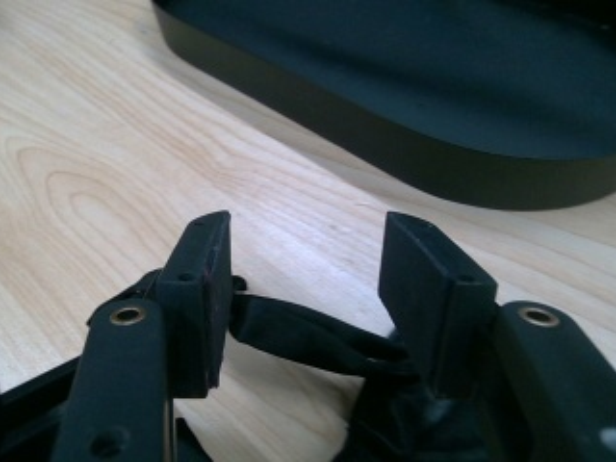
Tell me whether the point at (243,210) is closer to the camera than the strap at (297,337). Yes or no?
No.
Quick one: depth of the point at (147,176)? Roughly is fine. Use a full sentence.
From the viewpoint of this photo, the point at (147,176) is 0.19 m away.
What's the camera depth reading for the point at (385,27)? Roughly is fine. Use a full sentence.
From the look of it, the point at (385,27) is 0.24 m from the camera.
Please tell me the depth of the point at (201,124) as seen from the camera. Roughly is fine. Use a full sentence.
The photo places the point at (201,124) at a depth of 0.21 m.
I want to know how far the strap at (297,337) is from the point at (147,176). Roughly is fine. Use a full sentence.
The distance of the strap at (297,337) from the point at (147,176) is about 0.12 m.
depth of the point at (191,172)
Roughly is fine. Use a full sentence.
Along the camera's viewing axis, the point at (191,172) is 0.19 m out.
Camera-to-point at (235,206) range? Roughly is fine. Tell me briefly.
The point at (235,206) is at a depth of 0.18 m.
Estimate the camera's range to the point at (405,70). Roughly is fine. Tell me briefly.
The point at (405,70) sits 0.22 m from the camera.
